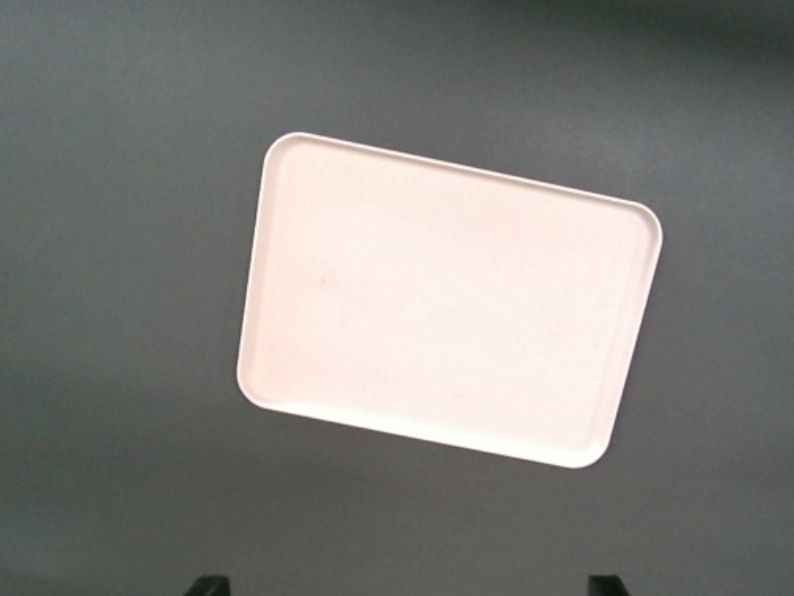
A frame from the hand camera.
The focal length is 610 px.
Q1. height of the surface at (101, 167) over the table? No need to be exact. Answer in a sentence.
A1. Its height is 0 mm.

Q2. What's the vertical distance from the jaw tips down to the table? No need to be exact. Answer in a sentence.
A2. The drop is 439 mm.

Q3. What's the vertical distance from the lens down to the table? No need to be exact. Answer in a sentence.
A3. The camera is at 580 mm.

